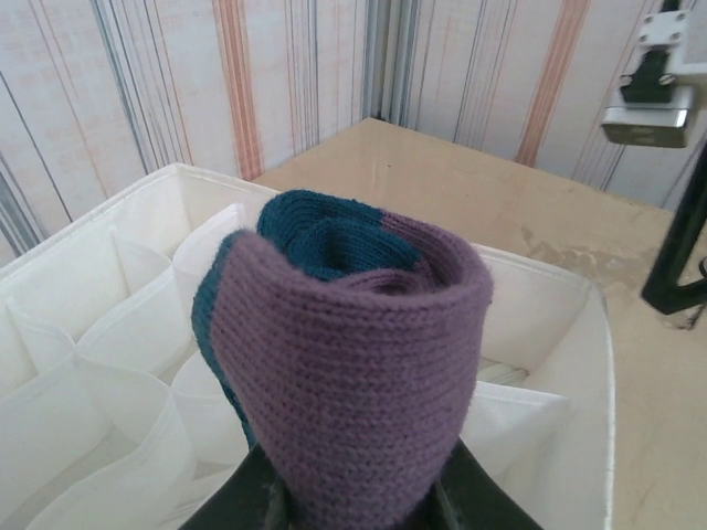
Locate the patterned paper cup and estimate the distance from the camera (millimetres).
I can't answer that: there isn't a patterned paper cup in the photo.
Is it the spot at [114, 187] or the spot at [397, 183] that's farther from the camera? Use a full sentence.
In terms of distance to the camera, between the spot at [114, 187] and the spot at [397, 183] the larger belongs to the spot at [397, 183].
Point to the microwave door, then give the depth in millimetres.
I can't tell, because I don't see any microwave door.
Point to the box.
[111, 210]
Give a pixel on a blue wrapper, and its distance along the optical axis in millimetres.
I can't see the blue wrapper here.
